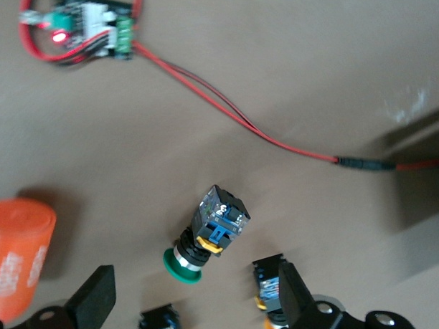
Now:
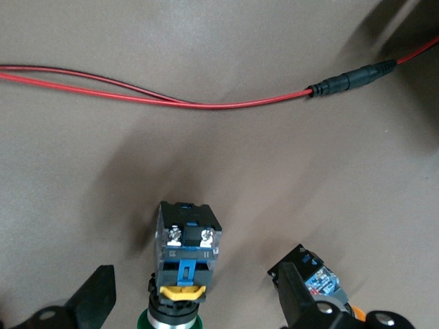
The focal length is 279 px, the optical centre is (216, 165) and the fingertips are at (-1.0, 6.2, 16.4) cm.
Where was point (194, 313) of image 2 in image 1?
[204, 263]
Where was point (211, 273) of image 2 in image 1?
[230, 242]
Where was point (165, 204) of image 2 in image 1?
[217, 187]
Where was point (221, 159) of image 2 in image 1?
[263, 176]
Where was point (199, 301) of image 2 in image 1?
[213, 256]
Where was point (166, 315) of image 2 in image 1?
[189, 255]
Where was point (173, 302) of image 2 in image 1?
[198, 249]
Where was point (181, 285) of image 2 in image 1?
[210, 241]
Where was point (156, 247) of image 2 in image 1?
[199, 212]
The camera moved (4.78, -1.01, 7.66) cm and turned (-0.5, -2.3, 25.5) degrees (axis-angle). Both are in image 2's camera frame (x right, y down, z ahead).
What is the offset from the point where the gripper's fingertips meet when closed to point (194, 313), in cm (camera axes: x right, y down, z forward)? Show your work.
Same point in image 1: (204, 263)
Lens distortion: small
Without the rotation = (204, 263) rotated by (0.5, 2.3, -25.5) degrees = (258, 254)
Shift in x = 258 - 194 = 64 px
Pixels from centre = 258 - 216 = 42 px
Depth = (focal length × move right - pixels from centre × move ahead) / shift = (279 × 4.78 - 42 × 7.66) / 64 = (1333.62 - 321.72) / 64 = 1011.9 / 64 = 15.8 cm
Right of the camera = (x - centre x) × depth / focal length = (194 - 216) × 15.8 / 279 = -1.2 cm
Down from the camera = (y - centre y) × depth / focal length = (313 - 165) × 15.8 / 279 = 8.4 cm
From the fingertips = (right, down, depth) - fingertips = (-1.2, 8.4, 15.8) - (-1.0, 6.2, 16.4) = (-0.2, 2.2, -0.6) cm
Between the fingers? no
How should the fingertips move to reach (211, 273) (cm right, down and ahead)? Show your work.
Same point in image 1: (230, 242)
Lens distortion: small
Without the rotation = (230, 242) rotated by (0.5, 2.3, -25.5) degrees = (272, 224)
Shift in x = 272 - 211 = 61 px
Pixels from centre = 272 - 216 = 56 px
Depth = (focal length × move right - pixels from centre × move ahead) / shift = (279 × 4.78 - 56 × 7.66) / 61 = (1333.62 - 428.96) / 61 = 904.66 / 61 = 14.8 cm
Right of the camera = (x - centre x) × depth / focal length = (211 - 216) × 14.8 / 279 = -0.3 cm
Down from the camera = (y - centre y) × depth / focal length = (273 - 165) × 14.8 / 279 = 5.7 cm
From the fingertips = (right, down, depth) - fingertips = (-0.3, 5.7, 14.8) - (-1.0, 6.2, 16.4) = (0.7, -0.5, -1.6) cm
Between the fingers? yes
